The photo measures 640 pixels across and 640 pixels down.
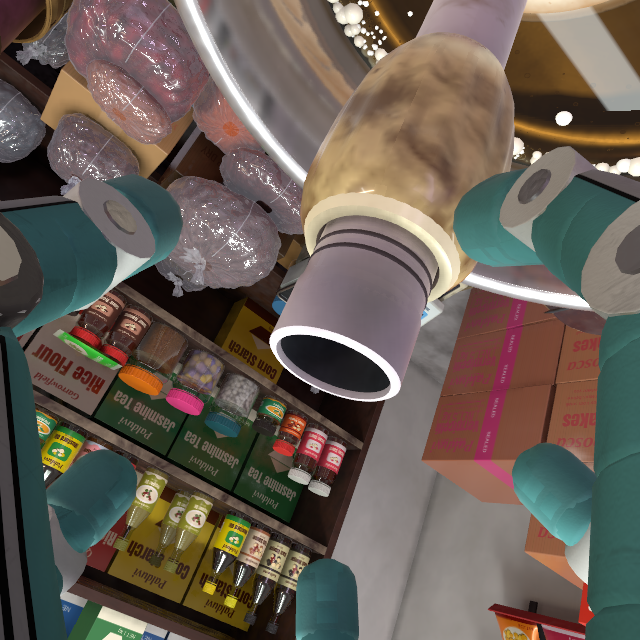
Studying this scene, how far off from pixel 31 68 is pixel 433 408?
221.3cm

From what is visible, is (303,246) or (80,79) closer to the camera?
(80,79)

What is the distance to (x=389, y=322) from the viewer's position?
5.70 inches

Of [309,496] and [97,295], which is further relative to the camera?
[309,496]

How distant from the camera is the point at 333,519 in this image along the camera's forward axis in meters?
1.876

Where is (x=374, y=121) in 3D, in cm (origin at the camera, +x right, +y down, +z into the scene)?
(1.6, -5.8, 16.3)

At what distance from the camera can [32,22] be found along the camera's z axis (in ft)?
4.407

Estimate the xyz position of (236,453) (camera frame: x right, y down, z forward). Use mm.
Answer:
(-293, 468, 1972)

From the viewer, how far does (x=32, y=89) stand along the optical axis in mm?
1562

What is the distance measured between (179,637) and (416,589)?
1.118m

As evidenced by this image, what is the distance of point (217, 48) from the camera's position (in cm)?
43.1

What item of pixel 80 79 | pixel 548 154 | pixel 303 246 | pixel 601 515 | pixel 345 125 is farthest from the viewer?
pixel 303 246

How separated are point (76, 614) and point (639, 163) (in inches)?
68.72

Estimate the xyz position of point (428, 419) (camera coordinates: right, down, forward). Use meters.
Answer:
(0.536, 0.491, 2.775)

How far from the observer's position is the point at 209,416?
1.736 meters

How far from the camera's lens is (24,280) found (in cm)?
6.3

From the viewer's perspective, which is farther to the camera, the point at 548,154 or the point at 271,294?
the point at 271,294

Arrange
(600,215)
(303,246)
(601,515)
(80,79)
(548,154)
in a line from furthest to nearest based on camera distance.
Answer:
(303,246)
(80,79)
(548,154)
(600,215)
(601,515)

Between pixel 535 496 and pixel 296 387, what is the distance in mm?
2189

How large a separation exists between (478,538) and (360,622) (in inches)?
23.53

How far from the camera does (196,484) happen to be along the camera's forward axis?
1.601m

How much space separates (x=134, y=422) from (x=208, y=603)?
2.073 feet

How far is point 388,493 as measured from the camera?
253.3cm
